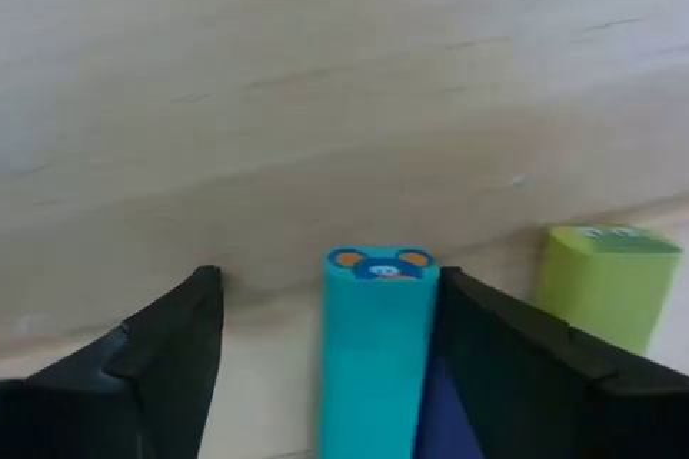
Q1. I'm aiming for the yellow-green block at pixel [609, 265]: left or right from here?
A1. Right

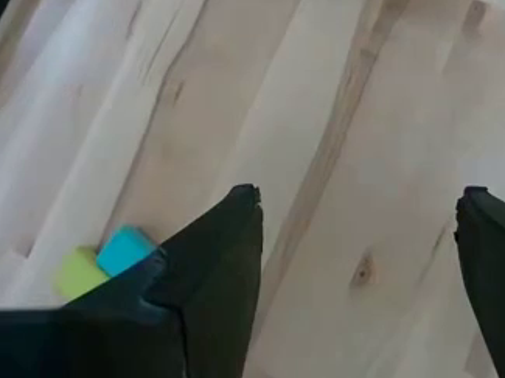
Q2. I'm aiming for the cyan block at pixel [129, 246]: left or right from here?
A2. Left

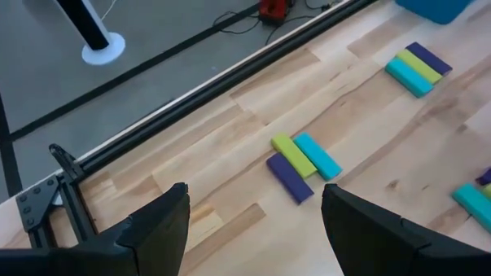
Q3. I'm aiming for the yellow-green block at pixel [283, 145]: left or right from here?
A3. Right

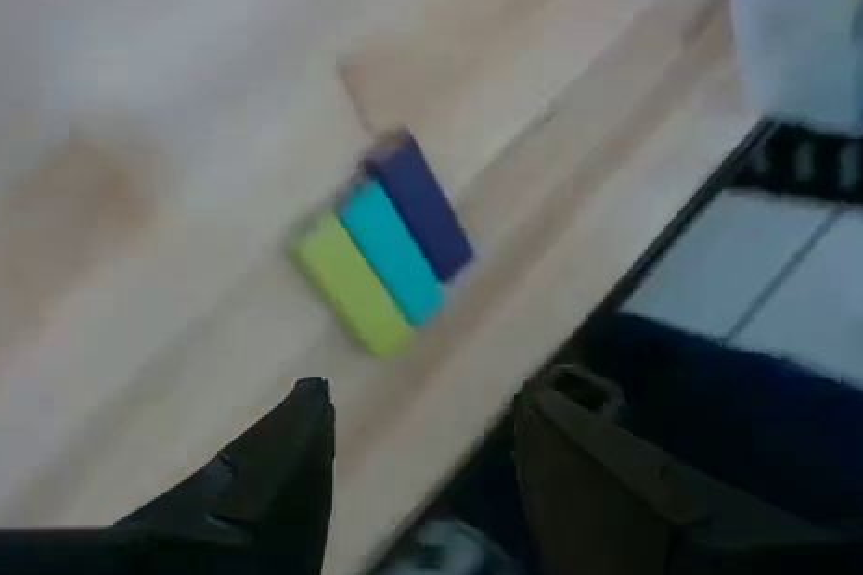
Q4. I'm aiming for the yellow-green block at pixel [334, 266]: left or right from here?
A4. Left

